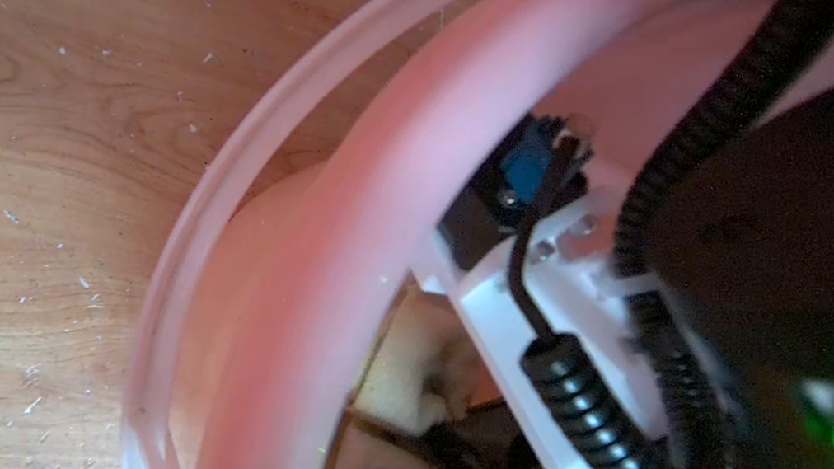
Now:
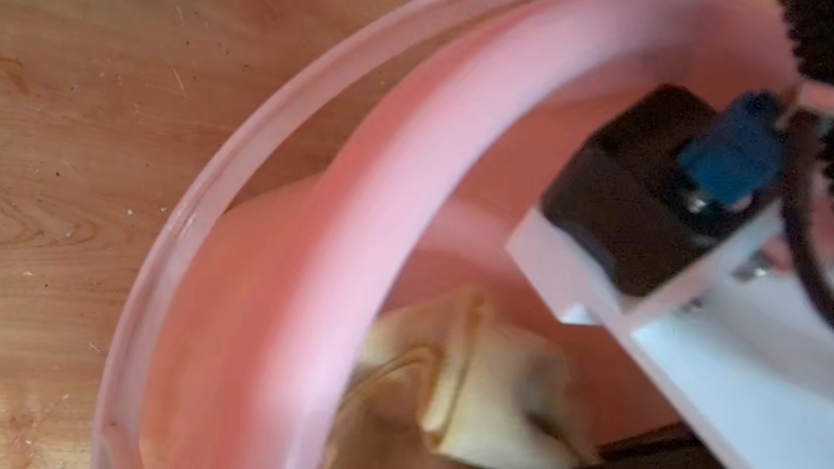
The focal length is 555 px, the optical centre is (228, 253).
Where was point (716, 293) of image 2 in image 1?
moved
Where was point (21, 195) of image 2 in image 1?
out of view
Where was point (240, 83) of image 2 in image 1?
out of view
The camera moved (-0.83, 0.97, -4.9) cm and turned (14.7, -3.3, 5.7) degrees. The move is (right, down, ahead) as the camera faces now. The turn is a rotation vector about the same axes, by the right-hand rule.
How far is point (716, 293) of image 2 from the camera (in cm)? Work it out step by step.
Same point in image 1: it moved, so can't triangulate
Depth by eye ~ 11.4 cm
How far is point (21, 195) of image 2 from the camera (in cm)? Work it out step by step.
Same point in image 1: out of view, so can't triangulate
Depth by eye ~ 29.4 cm
